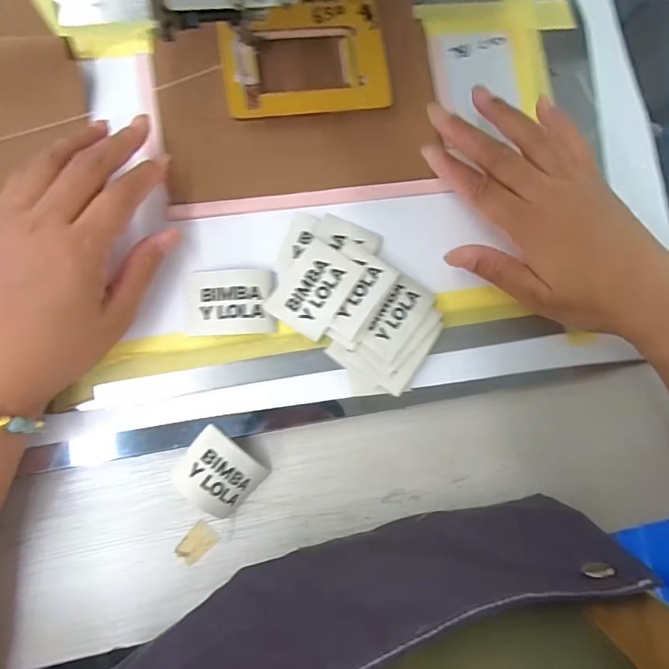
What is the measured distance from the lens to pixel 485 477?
320mm

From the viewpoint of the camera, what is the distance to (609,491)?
32.7 centimetres

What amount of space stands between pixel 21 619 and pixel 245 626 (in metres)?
0.173

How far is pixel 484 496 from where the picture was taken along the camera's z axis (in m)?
0.317

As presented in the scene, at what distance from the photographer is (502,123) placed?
0.279 metres

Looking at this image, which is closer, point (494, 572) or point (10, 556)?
point (494, 572)

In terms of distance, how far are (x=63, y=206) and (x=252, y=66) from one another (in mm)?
152

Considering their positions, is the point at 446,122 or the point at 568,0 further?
the point at 568,0

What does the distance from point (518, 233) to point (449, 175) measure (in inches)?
2.21

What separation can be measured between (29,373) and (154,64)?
21.4 cm

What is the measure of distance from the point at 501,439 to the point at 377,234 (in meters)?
0.171

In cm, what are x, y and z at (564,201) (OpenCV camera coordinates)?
(13.7, -8.0, 26.8)

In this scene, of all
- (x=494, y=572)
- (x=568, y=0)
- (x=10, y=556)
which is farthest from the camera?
(x=568, y=0)

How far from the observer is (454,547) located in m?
0.224

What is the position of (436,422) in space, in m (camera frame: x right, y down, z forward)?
(0.072, 0.062, 0.318)

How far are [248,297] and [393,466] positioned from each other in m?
0.150

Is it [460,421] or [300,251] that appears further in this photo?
[460,421]

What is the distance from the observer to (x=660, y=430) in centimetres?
33.2

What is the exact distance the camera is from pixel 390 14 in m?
0.317

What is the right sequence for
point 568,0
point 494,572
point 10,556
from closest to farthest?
point 494,572, point 10,556, point 568,0

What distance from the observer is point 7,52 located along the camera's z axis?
0.273 meters

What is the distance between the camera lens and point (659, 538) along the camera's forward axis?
0.487 metres

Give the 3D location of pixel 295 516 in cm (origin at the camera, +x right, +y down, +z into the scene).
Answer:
(-2.6, 12.2, 30.1)
